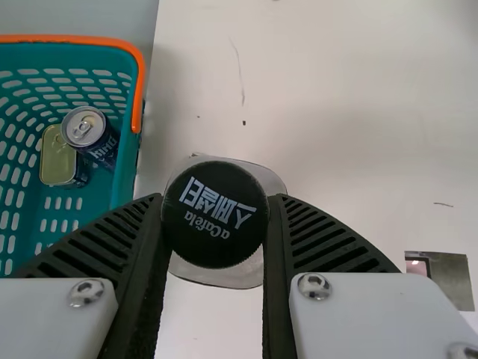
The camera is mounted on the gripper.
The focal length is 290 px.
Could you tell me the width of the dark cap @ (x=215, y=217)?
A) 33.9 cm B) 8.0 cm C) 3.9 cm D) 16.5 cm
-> C
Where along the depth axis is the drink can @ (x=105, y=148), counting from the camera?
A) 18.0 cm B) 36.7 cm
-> B
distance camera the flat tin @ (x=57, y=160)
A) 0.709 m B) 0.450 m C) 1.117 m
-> B
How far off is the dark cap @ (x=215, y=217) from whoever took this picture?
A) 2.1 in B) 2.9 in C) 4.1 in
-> C
